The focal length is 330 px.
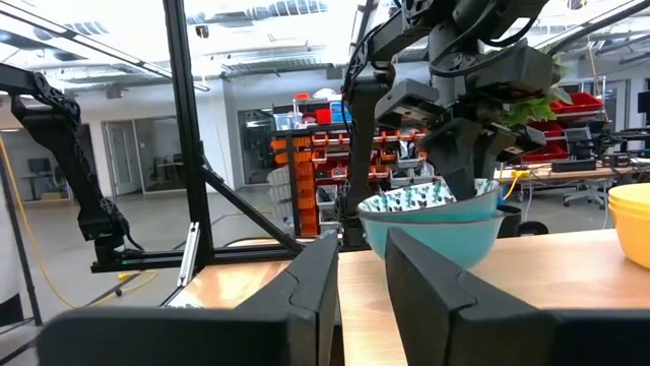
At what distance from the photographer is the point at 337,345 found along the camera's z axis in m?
0.178

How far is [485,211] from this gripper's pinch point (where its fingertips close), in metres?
0.179

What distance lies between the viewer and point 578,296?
0.790 ft

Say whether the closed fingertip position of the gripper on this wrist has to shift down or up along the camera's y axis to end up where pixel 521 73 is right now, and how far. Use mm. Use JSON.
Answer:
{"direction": "up", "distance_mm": 115}

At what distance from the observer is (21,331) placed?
95.86 inches

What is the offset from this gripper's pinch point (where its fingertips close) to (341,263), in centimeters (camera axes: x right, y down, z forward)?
(0.6, 6.2, 23.3)

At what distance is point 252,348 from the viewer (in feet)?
0.111

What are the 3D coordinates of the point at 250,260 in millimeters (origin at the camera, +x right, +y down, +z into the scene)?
(-188, 183, 809)

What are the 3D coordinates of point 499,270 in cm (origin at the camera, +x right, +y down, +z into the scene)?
(15.6, 7.6, 29.4)

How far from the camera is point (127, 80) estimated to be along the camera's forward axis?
506.3 centimetres

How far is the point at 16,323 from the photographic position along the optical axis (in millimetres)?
2493

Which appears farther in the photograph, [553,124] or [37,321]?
[553,124]

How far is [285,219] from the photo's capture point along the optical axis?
323.6 cm

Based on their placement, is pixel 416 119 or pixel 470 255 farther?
pixel 416 119

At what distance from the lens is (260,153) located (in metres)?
5.263

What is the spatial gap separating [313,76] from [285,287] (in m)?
5.606

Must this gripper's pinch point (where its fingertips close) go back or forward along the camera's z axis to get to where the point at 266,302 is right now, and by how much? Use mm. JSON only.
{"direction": "back", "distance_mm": 49}

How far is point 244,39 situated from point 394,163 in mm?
3532

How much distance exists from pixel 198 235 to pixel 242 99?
4.844 metres

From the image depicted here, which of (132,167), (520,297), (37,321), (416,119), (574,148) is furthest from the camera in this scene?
(132,167)

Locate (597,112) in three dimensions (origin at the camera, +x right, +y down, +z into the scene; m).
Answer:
(2.947, -0.807, 3.520)

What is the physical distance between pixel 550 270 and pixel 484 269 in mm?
54

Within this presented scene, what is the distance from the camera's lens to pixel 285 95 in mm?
5331

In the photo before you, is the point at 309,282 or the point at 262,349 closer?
the point at 262,349

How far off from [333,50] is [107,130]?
3.777 m

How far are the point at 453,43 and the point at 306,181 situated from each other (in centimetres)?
263.5

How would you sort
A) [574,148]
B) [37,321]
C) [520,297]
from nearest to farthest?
[520,297]
[37,321]
[574,148]
